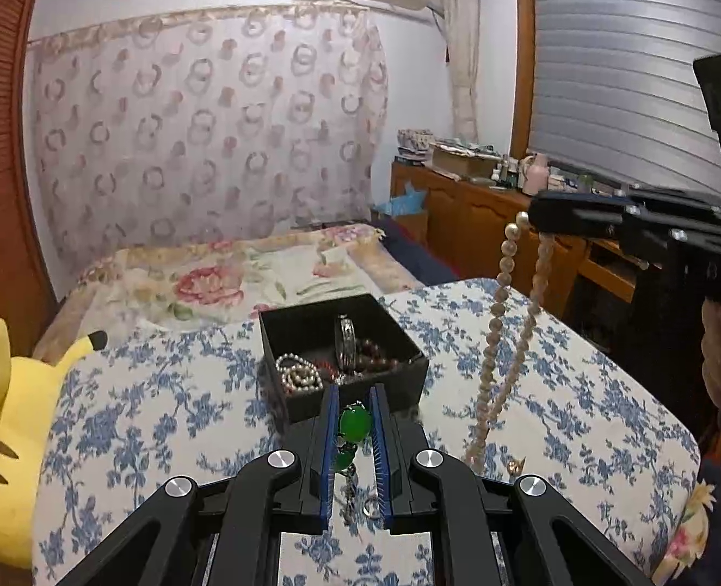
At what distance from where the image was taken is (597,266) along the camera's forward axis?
111.5cm

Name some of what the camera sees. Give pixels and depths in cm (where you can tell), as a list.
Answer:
- blue floral cloth [137, 419]: 25.9 cm
- black jewelry box [341, 353]: 32.4 cm
- green stone pendant [354, 424]: 11.8 cm
- pearl necklace [493, 340]

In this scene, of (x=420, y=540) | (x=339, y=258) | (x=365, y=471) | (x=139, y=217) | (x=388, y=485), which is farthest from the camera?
(x=139, y=217)

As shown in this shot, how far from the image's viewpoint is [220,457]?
24.1 cm

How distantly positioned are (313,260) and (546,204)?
1181 millimetres

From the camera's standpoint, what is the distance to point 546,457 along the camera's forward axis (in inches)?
9.85

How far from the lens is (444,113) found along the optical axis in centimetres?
217.0

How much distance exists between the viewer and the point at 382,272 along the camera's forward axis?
1206 millimetres

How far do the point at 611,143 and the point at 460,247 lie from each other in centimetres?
109.5

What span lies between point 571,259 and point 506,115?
1.142 metres

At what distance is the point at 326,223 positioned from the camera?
2296 millimetres

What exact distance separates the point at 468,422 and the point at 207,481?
24.1cm

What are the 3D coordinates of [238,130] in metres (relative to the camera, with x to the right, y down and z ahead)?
(-0.730, -0.992, 1.767)

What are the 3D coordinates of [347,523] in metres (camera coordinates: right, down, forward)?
(-0.009, 0.167, 0.202)

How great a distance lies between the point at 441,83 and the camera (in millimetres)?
2143

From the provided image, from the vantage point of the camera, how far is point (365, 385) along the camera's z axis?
26.4 centimetres

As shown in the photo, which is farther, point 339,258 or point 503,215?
point 503,215

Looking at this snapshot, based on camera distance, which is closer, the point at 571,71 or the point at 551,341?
the point at 551,341
